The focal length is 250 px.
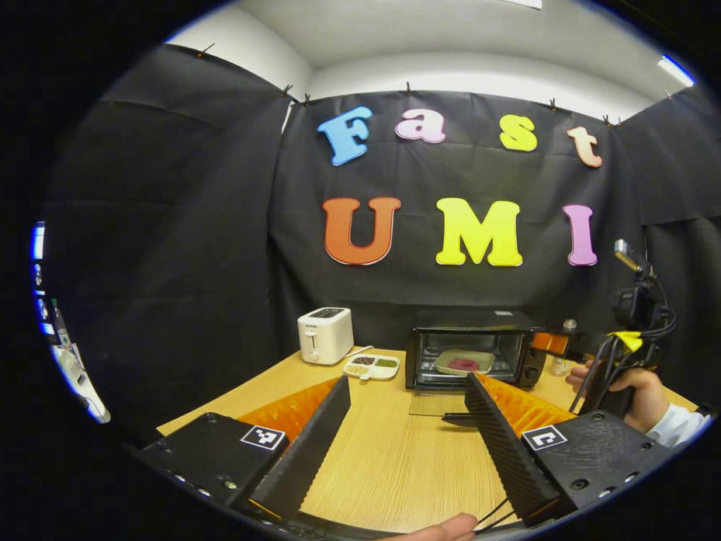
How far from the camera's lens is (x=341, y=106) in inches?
37.95

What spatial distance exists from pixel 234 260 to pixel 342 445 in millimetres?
762

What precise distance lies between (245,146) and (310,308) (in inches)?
31.84

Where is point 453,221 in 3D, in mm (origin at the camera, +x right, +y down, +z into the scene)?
(339, -208, 853)

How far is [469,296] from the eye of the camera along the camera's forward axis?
828 mm

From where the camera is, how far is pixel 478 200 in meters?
0.840

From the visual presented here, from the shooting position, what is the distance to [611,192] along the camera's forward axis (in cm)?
62.4

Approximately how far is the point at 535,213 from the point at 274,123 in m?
1.229

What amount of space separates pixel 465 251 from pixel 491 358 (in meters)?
0.454

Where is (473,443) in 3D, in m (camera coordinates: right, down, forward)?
(0.179, 0.355, 0.304)

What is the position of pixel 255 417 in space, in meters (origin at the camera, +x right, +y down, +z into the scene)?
(-0.054, 0.076, 0.089)

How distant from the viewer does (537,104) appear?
0.711 metres

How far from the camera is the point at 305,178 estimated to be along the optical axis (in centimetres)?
98.4

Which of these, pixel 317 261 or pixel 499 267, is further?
pixel 317 261

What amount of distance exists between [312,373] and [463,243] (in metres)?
0.710

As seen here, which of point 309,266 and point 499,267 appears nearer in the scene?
point 499,267

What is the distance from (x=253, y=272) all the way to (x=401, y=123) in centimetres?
93.3

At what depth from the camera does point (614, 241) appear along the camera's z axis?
0.629 m

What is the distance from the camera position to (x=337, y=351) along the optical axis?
700 millimetres

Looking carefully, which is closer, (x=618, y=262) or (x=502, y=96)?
(x=618, y=262)

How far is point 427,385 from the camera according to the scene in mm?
516
